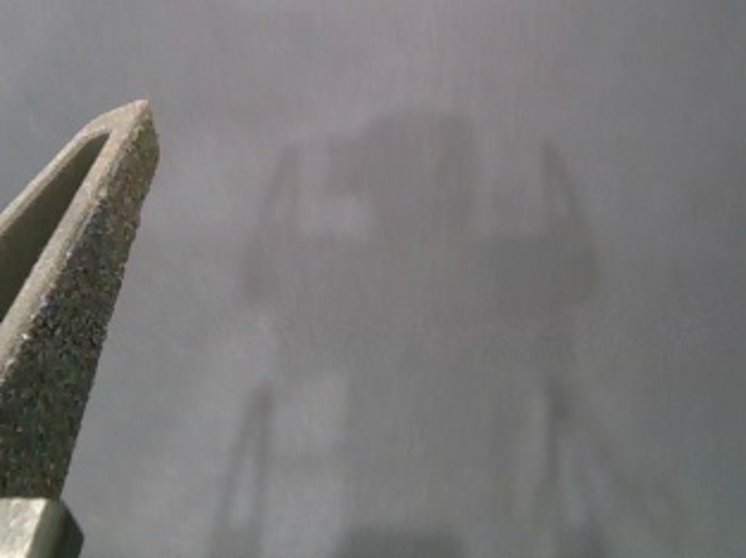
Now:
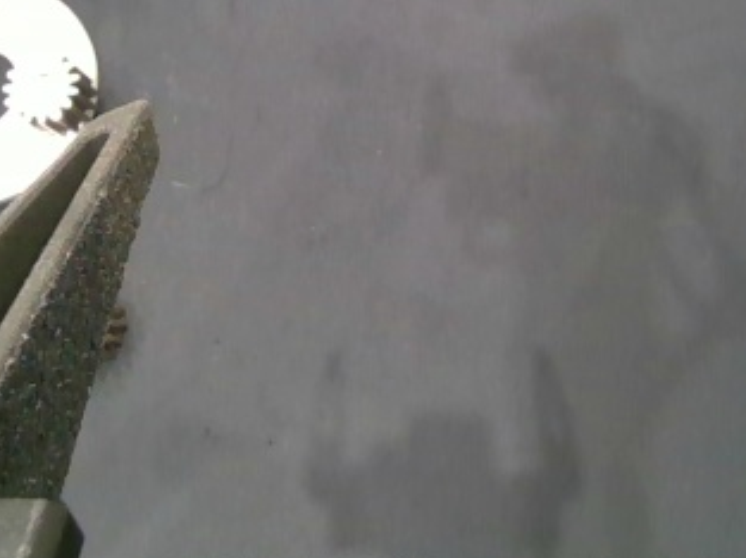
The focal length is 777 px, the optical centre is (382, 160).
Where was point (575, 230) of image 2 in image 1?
out of view
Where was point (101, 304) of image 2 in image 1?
on the gripper
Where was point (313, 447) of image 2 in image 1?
[185, 195]
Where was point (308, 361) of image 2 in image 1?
[158, 104]
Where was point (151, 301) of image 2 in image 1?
out of view
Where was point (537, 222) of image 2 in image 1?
out of view
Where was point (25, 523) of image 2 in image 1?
on the gripper
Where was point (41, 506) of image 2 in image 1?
on the gripper
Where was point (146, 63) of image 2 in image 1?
out of view
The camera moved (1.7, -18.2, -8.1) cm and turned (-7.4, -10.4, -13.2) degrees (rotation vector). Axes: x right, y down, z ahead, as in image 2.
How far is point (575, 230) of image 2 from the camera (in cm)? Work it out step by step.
In image 1: out of view, so can't triangulate
Estimated depth ≈ 41.4 cm
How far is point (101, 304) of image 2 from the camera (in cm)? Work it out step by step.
In image 1: it moves with the camera, so can't triangulate
Estimated depth ≈ 10.4 cm
